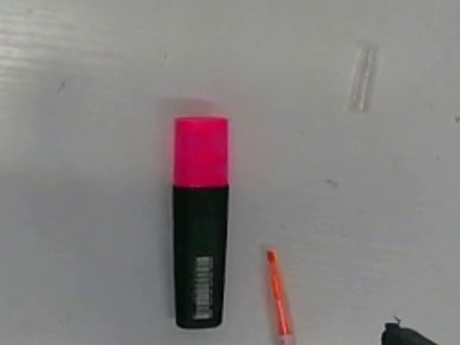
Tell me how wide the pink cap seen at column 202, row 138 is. The pink cap seen at column 202, row 138 is approximately 0.026 meters in width.
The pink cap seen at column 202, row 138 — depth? From where the picture was taken, the pink cap seen at column 202, row 138 is about 0.341 meters away.
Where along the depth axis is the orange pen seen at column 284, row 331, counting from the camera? The camera sees the orange pen seen at column 284, row 331 at a depth of 0.385 meters.
